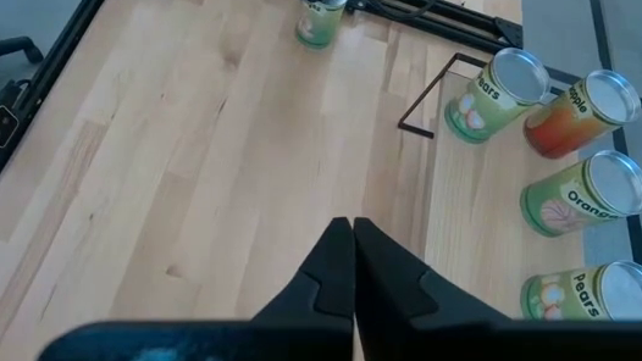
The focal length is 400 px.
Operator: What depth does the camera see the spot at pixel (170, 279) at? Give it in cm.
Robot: 49.0
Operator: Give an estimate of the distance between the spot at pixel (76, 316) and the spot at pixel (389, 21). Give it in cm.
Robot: 68.7
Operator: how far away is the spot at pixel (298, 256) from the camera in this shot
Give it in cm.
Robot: 54.1
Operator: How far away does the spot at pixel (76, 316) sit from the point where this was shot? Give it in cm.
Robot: 44.9
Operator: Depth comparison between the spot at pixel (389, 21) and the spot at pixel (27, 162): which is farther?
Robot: spot at pixel (389, 21)
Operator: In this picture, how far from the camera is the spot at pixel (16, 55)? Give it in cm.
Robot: 140.7
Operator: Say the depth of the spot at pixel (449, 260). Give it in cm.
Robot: 43.2
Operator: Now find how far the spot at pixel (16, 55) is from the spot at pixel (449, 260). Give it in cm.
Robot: 170.2
